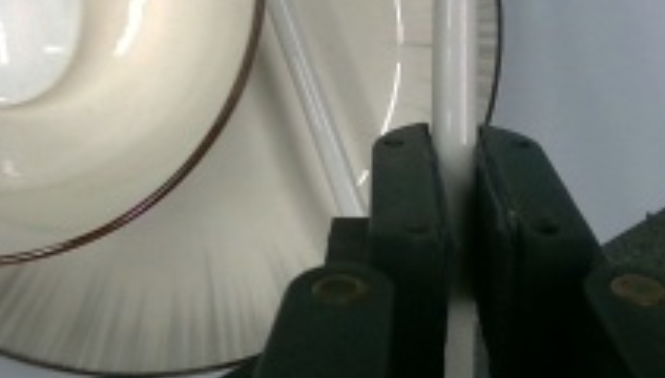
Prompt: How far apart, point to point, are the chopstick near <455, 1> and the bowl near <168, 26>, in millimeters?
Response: 103 mm

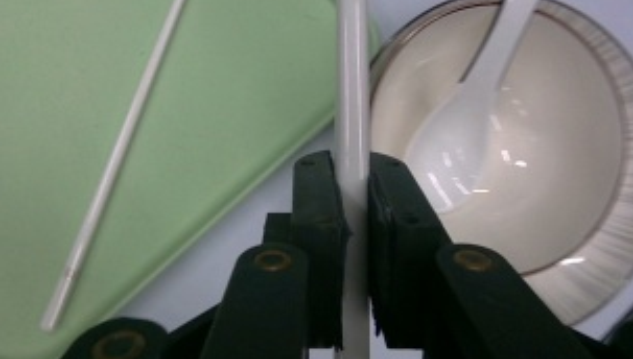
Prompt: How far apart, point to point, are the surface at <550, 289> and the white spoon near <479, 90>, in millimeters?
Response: 125 mm

